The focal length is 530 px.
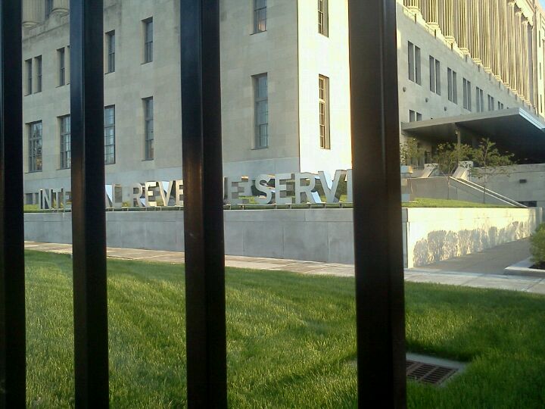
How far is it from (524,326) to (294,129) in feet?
59.0

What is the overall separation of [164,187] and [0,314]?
18550mm

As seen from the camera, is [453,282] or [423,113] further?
[423,113]

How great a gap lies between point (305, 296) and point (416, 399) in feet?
14.0

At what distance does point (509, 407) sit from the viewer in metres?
3.42

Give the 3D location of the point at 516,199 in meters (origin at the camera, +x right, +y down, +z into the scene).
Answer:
(14.38, -0.29, 31.38)

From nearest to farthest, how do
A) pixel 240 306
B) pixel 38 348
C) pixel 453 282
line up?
pixel 38 348
pixel 240 306
pixel 453 282

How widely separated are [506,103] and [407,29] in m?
31.4

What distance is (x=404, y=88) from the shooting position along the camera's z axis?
1283 inches

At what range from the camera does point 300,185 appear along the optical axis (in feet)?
54.5

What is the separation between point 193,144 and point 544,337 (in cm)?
493

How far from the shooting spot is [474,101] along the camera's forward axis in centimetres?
4681

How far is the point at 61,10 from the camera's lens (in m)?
34.1

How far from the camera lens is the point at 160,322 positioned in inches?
233

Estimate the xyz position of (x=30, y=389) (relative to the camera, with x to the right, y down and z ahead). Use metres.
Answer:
(-1.77, 1.35, 3.89)

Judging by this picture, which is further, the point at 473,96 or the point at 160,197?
the point at 473,96

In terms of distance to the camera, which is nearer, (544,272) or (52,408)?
(52,408)

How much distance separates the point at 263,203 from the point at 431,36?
24.7 meters

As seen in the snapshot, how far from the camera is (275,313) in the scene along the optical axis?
258 inches

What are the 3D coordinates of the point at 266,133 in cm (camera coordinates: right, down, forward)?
(-29, -324, 2441)

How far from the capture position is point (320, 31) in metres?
24.2

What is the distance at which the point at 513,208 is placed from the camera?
24000mm

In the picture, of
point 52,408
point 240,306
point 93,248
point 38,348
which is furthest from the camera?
point 240,306
